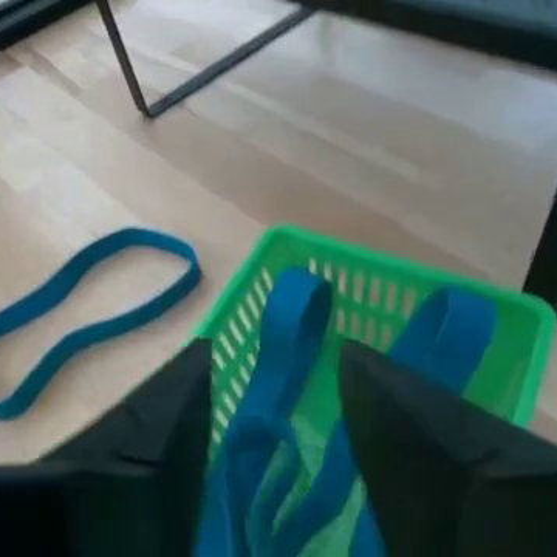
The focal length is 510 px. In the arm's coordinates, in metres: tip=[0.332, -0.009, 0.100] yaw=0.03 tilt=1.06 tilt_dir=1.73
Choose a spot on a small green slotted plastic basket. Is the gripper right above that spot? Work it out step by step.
Small green slotted plastic basket: pixel (382, 283)
Going straight down, the gripper lands at: (326, 502)
Error right in the image: about 0.033 m
Error up in the image: about 0.071 m
Image right, in the arm's axes = (cos(yaw), sin(yaw)) = (cos(0.03), sin(0.03)) = (1.000, 0.030)
Image up, in the arm's axes = (-sin(yaw), cos(yaw)) = (-0.030, 1.000)
Move = error right * image right + error up * image up = 0.033 * (1.000, 0.030) + 0.071 * (-0.030, 1.000) = (0.031, 0.072) m
Goal = tip + move = (0.332, -0.009) + (0.031, 0.072) = (0.363, 0.063) m
Distance to move = sqrt(0.031^2 + 0.072^2) = 0.078 m
Lined up (within 0.02 m)? 0.078 >= 0.02, so no
